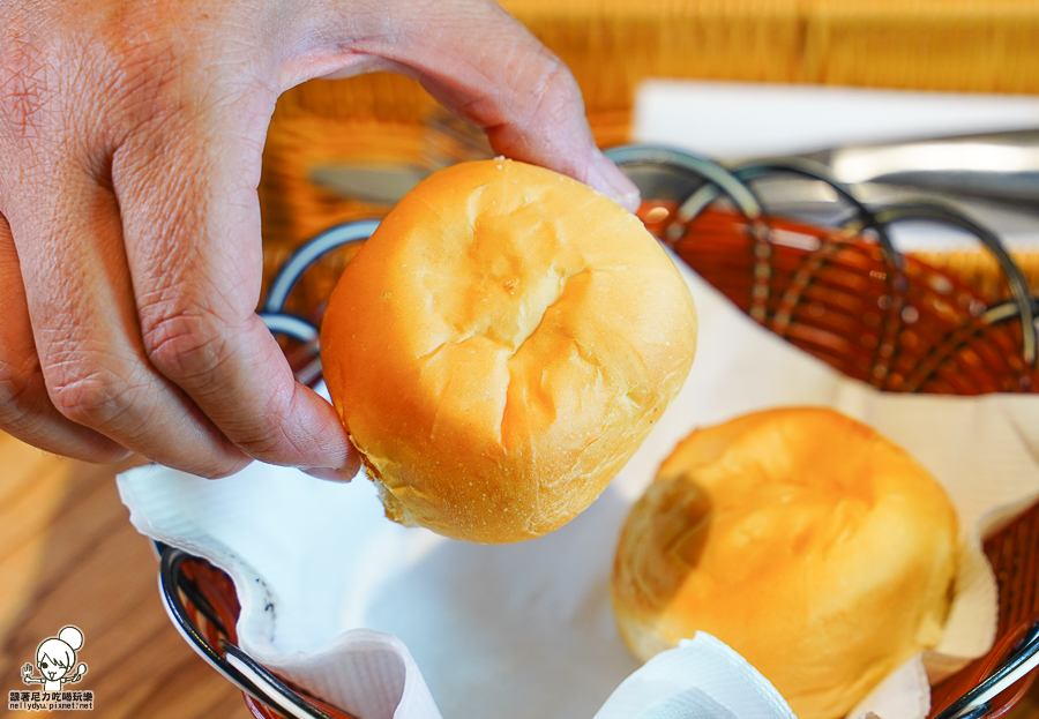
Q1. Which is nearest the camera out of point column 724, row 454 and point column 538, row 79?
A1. That would be point column 538, row 79.

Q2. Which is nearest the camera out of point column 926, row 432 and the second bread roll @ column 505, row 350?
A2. That would be the second bread roll @ column 505, row 350.

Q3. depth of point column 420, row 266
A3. Maybe 21.1 cm.

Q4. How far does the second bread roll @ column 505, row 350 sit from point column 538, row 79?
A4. About 6.6 cm apart.

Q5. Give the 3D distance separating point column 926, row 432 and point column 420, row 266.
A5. approx 16.5 cm

